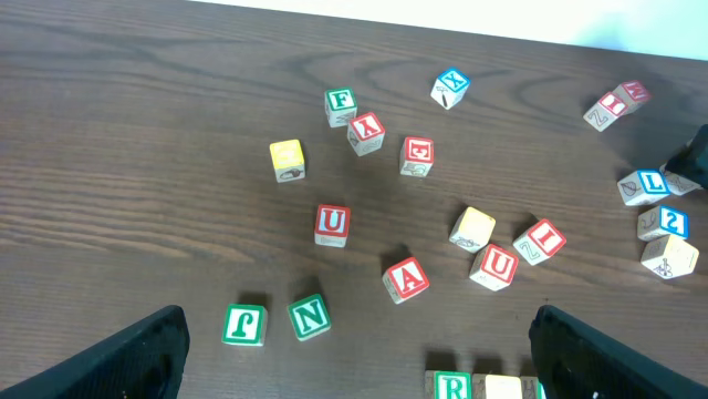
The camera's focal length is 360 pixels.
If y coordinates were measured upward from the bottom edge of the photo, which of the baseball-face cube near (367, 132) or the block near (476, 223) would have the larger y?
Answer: the baseball-face cube
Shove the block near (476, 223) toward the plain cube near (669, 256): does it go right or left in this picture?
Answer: right
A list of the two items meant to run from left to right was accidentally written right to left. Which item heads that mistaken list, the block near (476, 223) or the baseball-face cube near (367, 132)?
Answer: the block
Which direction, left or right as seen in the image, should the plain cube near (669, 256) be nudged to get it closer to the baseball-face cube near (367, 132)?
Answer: left
